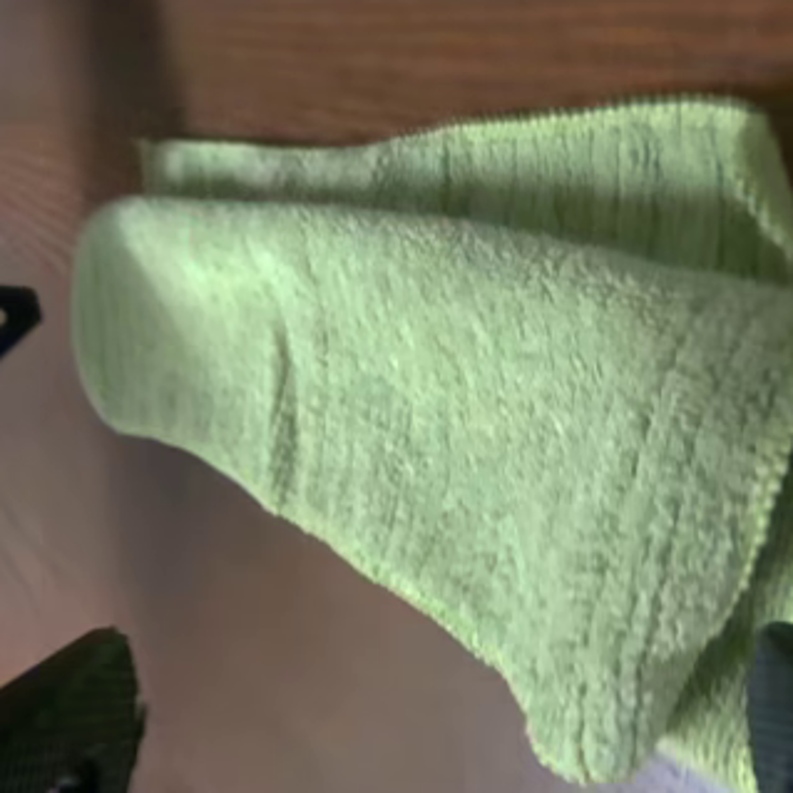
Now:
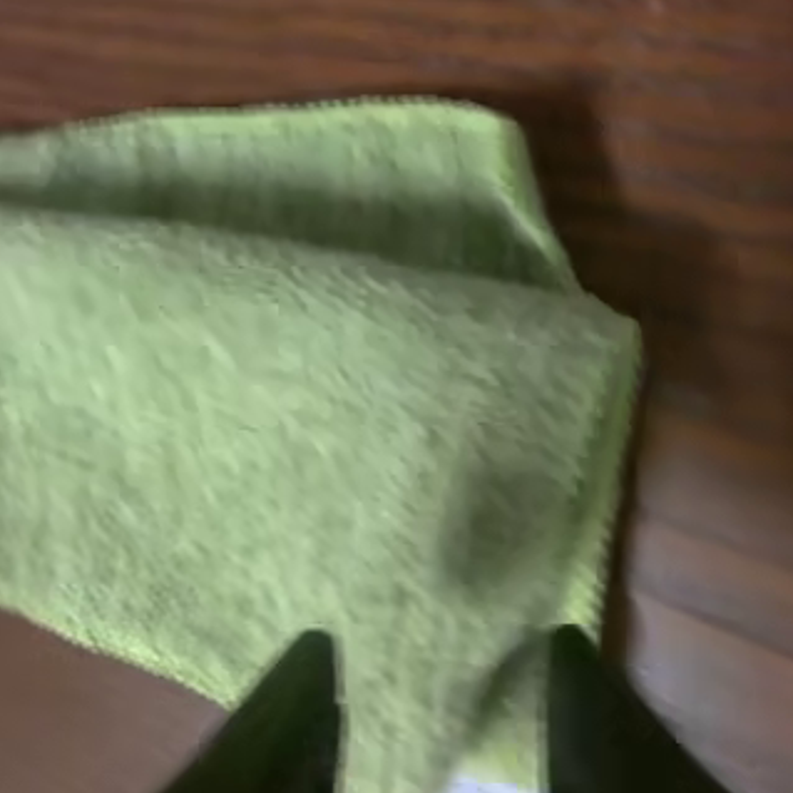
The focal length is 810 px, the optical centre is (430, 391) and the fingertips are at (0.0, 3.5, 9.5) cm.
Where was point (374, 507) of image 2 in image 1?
[590, 482]
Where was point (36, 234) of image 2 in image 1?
[356, 230]
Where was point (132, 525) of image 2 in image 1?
[413, 481]
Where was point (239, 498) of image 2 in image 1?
[494, 466]
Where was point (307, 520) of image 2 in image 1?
[542, 491]
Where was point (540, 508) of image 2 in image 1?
[736, 497]
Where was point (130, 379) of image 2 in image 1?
[417, 353]
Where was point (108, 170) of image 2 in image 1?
[418, 174]
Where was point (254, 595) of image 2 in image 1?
[500, 554]
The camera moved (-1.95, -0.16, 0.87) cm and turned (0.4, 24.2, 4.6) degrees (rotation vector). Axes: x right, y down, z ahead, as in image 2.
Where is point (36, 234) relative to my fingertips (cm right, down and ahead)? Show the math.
Match in image 1: (356, 230)
Lens distortion: small
With the camera's turn undone = (356, 230) rotated by (-0.4, -24.2, -4.6) degrees = (-41, 235)
Parallax in x = -41 − 36 = -77 px
Pixels from centre = -41 − 430 = -471 px
Depth = (focal length × move right − pixels from centre × move ahead) ÷ parallax = (810 × (-1.95) − (-471) × 0.87) ÷ (-77) = (-1579.5 − (-409.77)) ÷ (-77) = -1169.73 ÷ (-77) = 15.2 cm
Right of the camera = (x − centre x) × depth ÷ focal length = (36 − 430) × 15.2 ÷ 810 = -7.4 cm
Down from the camera = (y − centre y) × depth ÷ focal length = (234 − 391) × 15.2 ÷ 810 = -2.9 cm
From the fingertips = (right, down, depth) − fingertips = (-7.4, -2.9, 15.2) − (0.0, 3.5, 9.5) = (-7.4, -6.4, 5.7) cm
Would closing now pinch that exact spot? no
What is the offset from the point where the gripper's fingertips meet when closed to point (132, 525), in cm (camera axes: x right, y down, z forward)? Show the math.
Match in image 1: (413, 481)
Lens distortion: small
With the camera's turn undone = (413, 481) rotated by (-0.4, -24.2, -4.6) degrees = (54, 513)
Parallax in x = 54 − 132 = -78 px
Pixels from centre = 54 − 430 = -376 px
Depth = (focal length × move right − pixels from centre × move ahead) ÷ parallax = (810 × (-1.95) − (-376) × 0.87) ÷ (-78) = (-1579.5 − (-327.12)) ÷ (-78) = -1252.38 ÷ (-78) = 16.1 cm
Right of the camera = (x − centre x) × depth ÷ focal length = (132 − 430) × 16.1 ÷ 810 = -5.9 cm
Down from the camera = (y − centre y) × depth ÷ focal length = (525 − 391) × 16.1 ÷ 810 = 2.7 cm
From the fingertips = (right, down, depth) − fingertips = (-5.9, 2.7, 16.1) − (0.0, 3.5, 9.5) = (-5.9, -0.8, 6.6) cm
Would closing now pinch that exact spot? no
